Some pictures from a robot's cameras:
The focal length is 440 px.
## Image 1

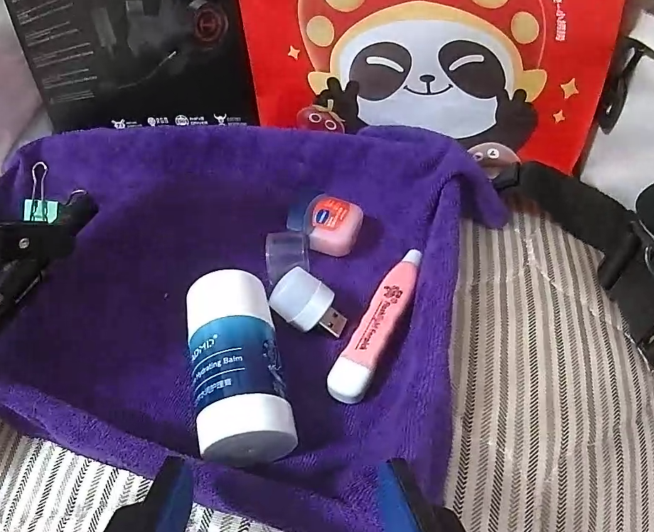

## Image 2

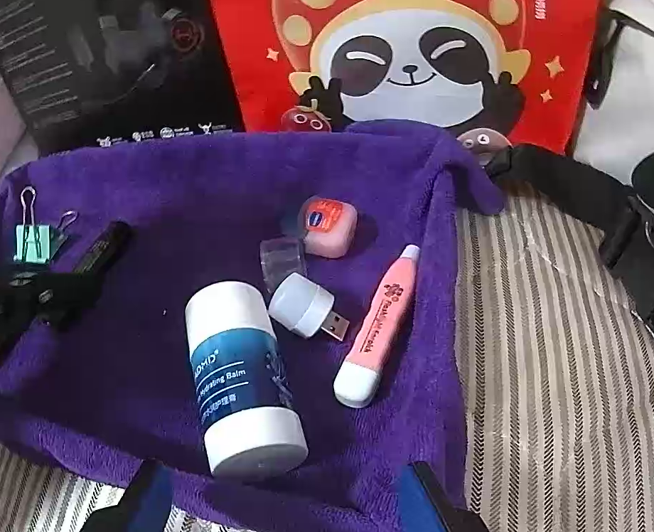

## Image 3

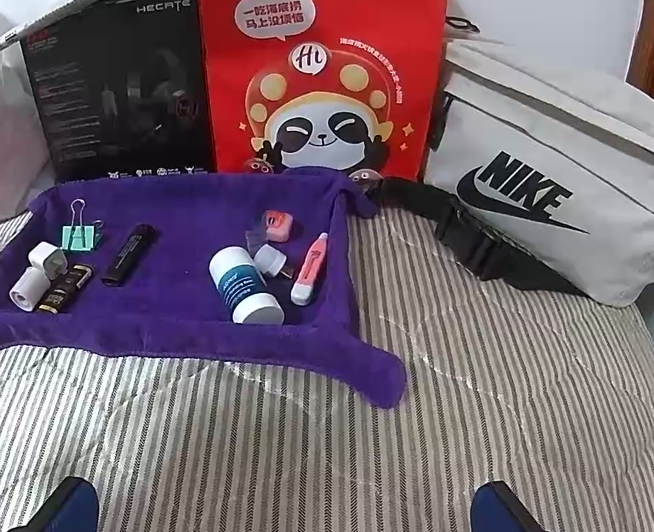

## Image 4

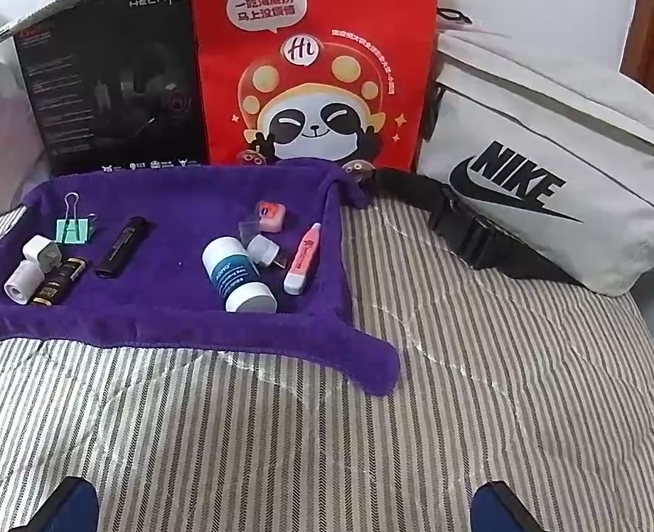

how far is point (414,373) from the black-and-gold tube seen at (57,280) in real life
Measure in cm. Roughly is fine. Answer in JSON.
{"answer_cm": 32}
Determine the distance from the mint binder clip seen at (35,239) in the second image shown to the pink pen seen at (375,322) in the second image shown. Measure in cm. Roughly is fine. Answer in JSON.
{"answer_cm": 24}
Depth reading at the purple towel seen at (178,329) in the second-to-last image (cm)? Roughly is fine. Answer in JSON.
{"answer_cm": 29}
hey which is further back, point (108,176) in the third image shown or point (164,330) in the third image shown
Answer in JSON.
{"answer": "point (108,176) in the third image shown"}
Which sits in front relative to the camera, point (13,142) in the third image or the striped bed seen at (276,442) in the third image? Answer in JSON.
{"answer": "striped bed seen at (276,442) in the third image"}
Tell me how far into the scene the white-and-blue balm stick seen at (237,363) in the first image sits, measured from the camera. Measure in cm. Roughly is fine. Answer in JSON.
{"answer_cm": 15}
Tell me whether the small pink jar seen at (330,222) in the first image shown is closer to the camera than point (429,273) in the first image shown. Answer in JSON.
{"answer": false}
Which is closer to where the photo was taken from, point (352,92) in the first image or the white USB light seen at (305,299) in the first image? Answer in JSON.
{"answer": "white USB light seen at (305,299) in the first image"}
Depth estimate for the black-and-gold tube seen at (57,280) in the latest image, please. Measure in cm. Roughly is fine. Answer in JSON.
{"answer_cm": 35}
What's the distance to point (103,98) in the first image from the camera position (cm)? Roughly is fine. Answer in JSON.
{"answer_cm": 32}
